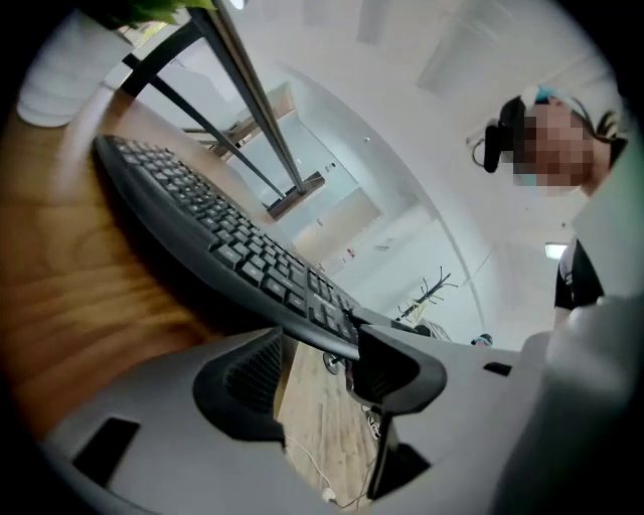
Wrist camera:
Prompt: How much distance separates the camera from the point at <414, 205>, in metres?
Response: Maybe 3.069 m.

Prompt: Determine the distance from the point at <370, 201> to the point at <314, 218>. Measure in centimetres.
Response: It comes to 138.1 cm.

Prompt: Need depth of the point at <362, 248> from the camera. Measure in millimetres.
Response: About 2951 mm from the camera.

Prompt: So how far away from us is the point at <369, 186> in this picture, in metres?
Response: Roughly 3.301 m.

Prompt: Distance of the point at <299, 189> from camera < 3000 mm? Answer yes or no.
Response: Yes.

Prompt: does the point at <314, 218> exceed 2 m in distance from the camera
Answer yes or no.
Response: Yes.

